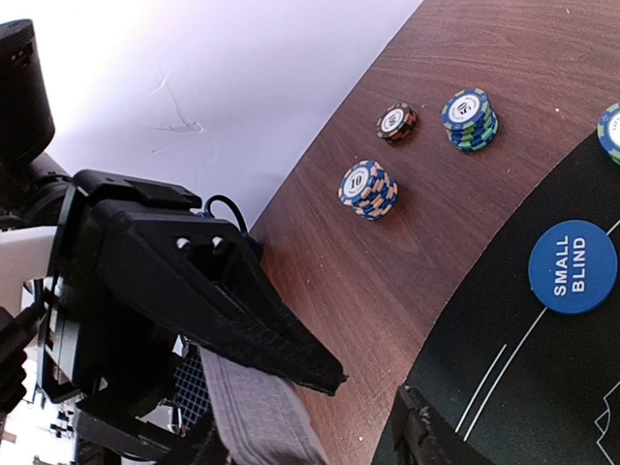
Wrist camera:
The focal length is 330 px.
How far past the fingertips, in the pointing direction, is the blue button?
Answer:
48 mm
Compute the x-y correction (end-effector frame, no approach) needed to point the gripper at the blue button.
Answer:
right 125 mm; up 23 mm
